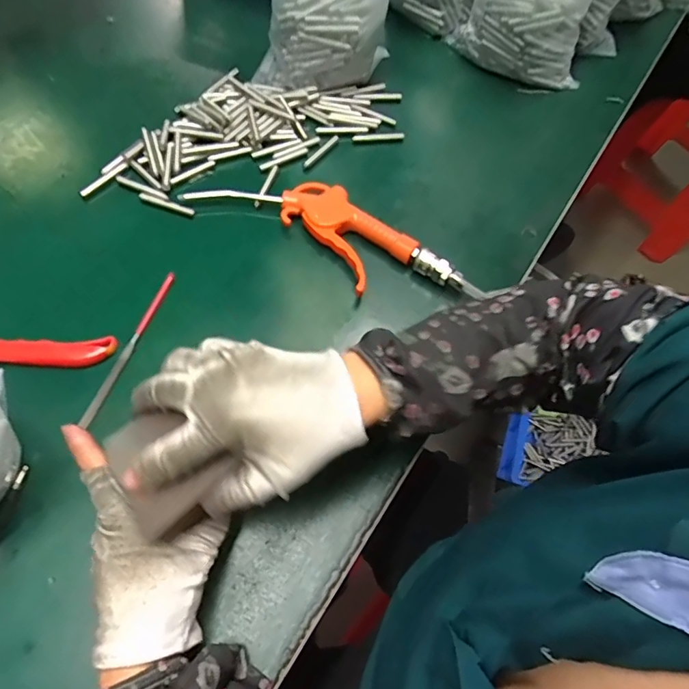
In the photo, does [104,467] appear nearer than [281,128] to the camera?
Yes

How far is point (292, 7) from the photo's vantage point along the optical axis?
1.619 feet

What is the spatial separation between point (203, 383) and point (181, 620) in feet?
0.442

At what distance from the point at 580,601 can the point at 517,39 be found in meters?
0.607

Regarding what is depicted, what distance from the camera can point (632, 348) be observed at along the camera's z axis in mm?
259

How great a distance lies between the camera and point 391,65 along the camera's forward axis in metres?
0.669

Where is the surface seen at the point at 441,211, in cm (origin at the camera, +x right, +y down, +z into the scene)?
(10.0, -13.7, 48.1)

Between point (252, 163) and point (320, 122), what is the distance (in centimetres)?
10.0

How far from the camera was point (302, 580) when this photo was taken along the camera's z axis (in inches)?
12.47

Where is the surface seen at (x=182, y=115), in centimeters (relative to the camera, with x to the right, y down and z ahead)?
(-18.3, -25.8, 52.6)

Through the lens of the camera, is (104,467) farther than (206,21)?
No

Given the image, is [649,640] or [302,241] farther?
[302,241]

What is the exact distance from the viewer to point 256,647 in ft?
0.978

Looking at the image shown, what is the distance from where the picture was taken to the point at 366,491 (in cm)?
34.6

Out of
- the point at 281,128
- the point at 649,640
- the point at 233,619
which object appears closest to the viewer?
the point at 649,640

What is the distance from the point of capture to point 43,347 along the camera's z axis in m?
0.372

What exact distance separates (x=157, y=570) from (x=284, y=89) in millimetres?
527

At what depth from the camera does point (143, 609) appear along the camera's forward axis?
255mm

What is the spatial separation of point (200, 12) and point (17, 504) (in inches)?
26.48

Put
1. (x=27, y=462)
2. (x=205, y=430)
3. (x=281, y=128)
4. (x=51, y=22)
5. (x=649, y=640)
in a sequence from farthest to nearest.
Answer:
(x=51, y=22)
(x=281, y=128)
(x=27, y=462)
(x=205, y=430)
(x=649, y=640)

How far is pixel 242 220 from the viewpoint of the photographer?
1.545 feet

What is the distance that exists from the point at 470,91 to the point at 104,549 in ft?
2.151

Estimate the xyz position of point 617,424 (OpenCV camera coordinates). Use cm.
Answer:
(15.0, 4.4, 25.6)
